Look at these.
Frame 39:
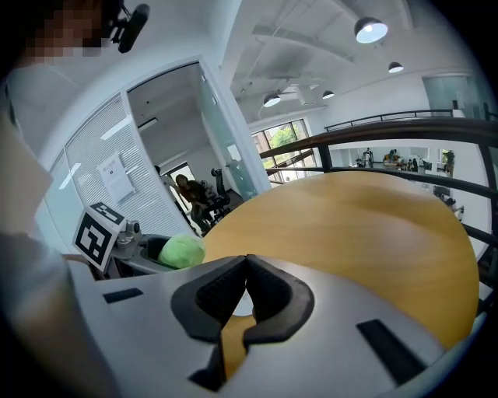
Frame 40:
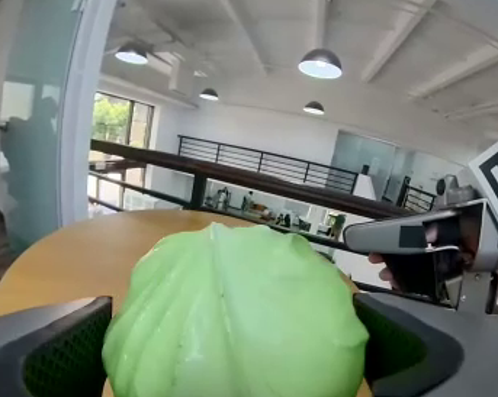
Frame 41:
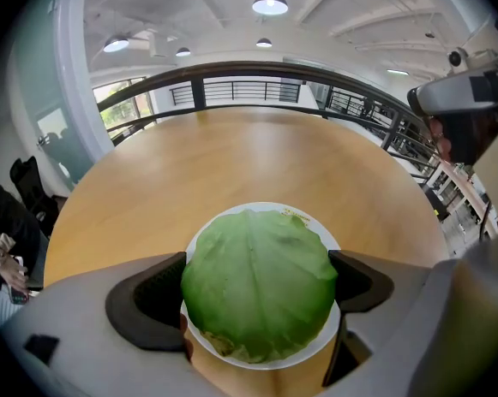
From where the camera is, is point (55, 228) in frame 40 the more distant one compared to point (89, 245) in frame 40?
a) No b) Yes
b
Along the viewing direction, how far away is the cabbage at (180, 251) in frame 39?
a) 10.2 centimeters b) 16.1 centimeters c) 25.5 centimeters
b
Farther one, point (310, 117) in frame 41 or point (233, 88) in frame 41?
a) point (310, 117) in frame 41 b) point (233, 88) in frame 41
b
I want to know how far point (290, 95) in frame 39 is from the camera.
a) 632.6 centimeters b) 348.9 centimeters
b
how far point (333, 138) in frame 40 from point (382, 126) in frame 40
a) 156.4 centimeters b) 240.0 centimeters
a
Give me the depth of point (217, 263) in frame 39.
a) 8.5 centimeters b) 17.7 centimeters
a
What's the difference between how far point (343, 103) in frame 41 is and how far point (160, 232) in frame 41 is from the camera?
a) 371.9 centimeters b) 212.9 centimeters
a
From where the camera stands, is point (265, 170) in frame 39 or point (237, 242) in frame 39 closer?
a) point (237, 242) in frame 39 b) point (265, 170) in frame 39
a
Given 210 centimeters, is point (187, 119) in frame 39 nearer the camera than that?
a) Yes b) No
b
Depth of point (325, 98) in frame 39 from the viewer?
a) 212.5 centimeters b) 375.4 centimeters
b
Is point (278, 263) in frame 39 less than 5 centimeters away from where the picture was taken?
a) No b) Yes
a
